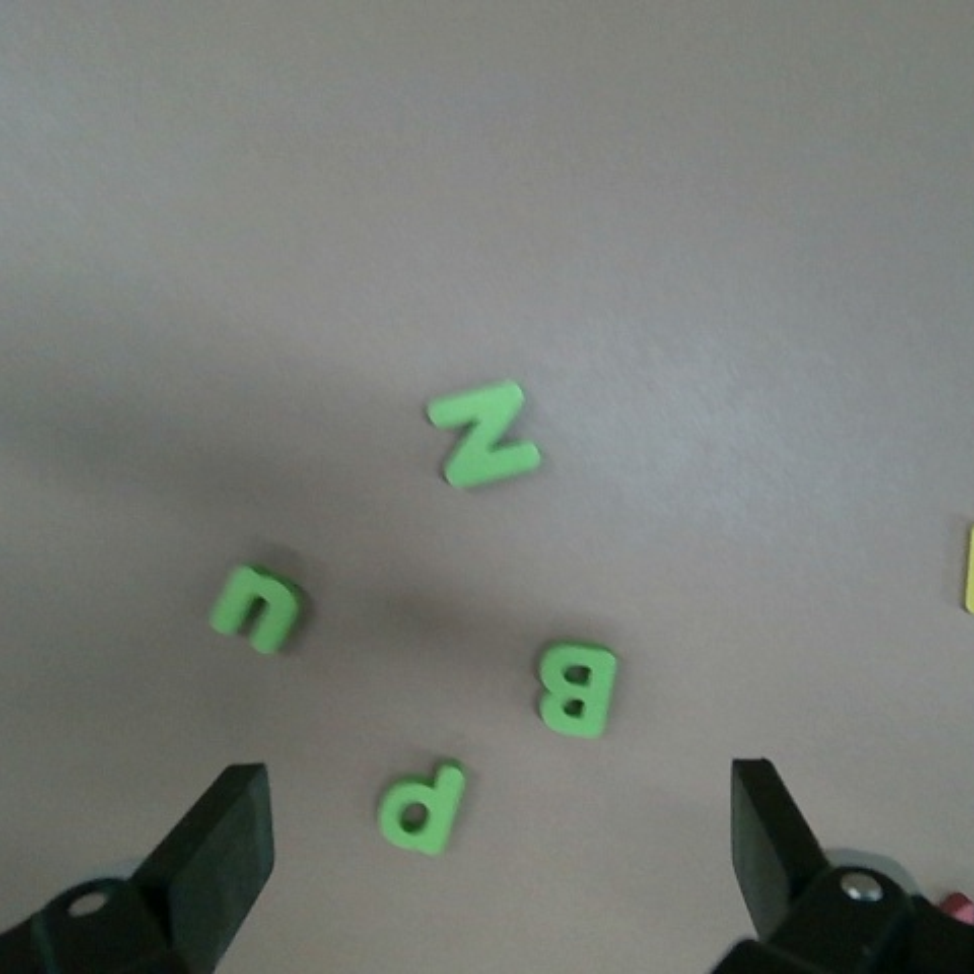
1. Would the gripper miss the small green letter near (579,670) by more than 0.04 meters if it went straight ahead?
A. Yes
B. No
B
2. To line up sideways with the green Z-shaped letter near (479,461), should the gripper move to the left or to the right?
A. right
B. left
B
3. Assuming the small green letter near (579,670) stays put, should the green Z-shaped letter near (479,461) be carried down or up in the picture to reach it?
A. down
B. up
A
